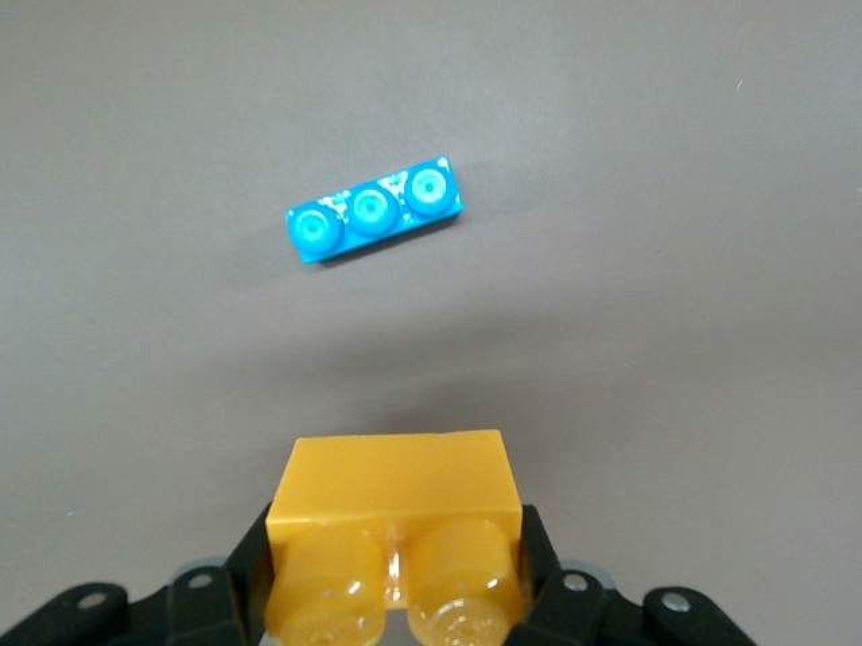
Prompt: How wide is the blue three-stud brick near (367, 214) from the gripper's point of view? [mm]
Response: ~30 mm

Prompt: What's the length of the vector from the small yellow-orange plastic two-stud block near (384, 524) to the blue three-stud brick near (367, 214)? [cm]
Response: ~18.0 cm

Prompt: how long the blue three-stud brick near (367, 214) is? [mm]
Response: ~89 mm

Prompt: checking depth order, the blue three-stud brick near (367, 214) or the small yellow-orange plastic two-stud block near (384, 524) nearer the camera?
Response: the small yellow-orange plastic two-stud block

